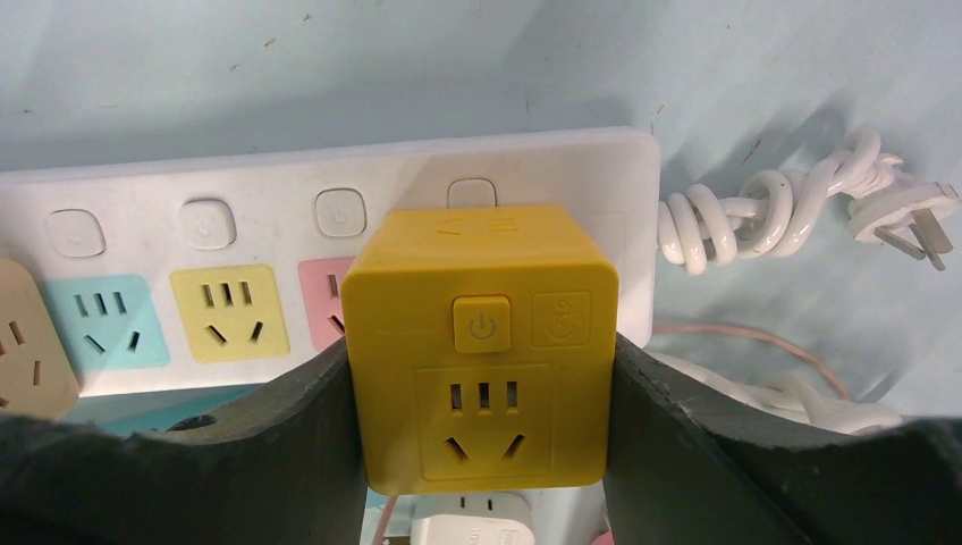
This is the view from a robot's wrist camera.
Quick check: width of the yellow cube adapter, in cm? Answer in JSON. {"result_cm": 5.6}
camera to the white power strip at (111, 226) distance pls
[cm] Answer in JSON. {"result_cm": 15.0}
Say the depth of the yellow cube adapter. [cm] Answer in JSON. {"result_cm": 9.9}
